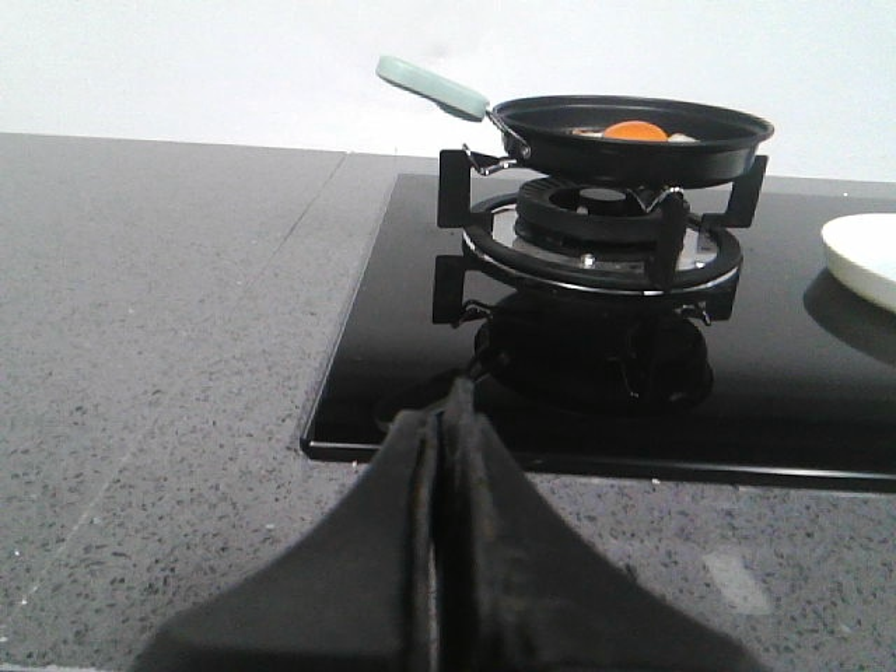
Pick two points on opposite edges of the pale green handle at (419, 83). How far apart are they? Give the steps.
Physical size ≈ 6.3 cm
Opposite edges: (378, 64), (486, 114)
Size in pixels = √((486 - 378)² + (114 - 64)²) = 119 px
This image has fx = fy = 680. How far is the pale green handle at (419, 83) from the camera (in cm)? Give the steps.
Distance = focal length · physical size / size in pixels = 680 · 6.3 / 119 = 36.0 cm
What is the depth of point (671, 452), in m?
0.26
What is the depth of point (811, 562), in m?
0.21
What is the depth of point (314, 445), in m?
0.25
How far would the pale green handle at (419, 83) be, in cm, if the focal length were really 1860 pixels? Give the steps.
Distance = focal length · physical size / size in pixels = 1860 · 6.3 / 119 = 98.5 cm
